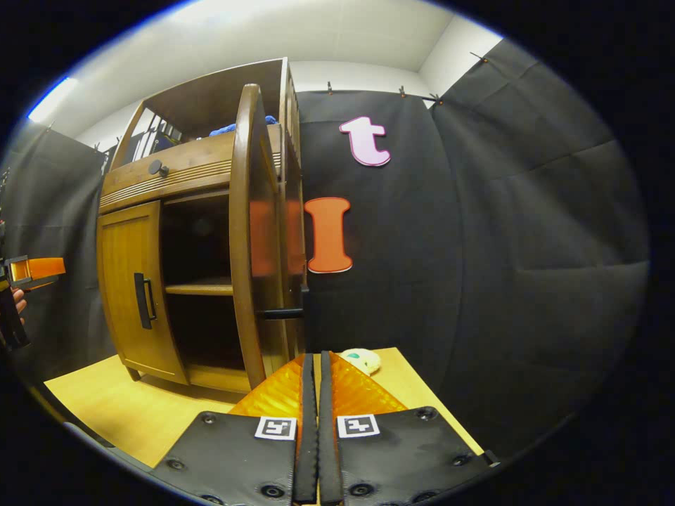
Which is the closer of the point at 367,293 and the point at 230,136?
the point at 230,136

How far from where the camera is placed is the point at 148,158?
37.2 centimetres

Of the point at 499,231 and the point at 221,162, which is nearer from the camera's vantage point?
the point at 221,162

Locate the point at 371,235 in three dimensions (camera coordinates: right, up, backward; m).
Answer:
(0.135, 0.076, -0.872)

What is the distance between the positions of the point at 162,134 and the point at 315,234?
724 millimetres

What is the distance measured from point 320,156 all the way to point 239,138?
80.8cm

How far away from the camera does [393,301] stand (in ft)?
2.864

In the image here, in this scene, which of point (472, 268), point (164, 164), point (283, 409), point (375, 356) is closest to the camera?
point (283, 409)

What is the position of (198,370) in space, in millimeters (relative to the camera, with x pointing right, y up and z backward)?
(-369, -366, -448)

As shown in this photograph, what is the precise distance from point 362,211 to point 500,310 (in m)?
0.730

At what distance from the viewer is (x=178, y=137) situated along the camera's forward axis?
74.5cm

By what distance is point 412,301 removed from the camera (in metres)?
0.872

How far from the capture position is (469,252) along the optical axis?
85.1cm

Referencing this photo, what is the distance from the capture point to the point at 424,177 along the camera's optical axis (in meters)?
0.883

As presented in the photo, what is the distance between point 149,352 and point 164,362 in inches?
2.12

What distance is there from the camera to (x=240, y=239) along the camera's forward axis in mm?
126

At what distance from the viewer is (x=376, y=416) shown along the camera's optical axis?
0.060 metres

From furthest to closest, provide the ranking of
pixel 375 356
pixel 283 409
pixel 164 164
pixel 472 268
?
pixel 472 268 → pixel 375 356 → pixel 164 164 → pixel 283 409

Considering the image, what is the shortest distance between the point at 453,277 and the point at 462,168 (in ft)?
1.823

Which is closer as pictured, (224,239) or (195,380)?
(195,380)

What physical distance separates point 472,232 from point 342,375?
949 mm

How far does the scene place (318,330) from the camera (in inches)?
34.12

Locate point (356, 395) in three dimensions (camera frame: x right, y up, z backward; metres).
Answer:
(0.011, -0.070, -0.080)
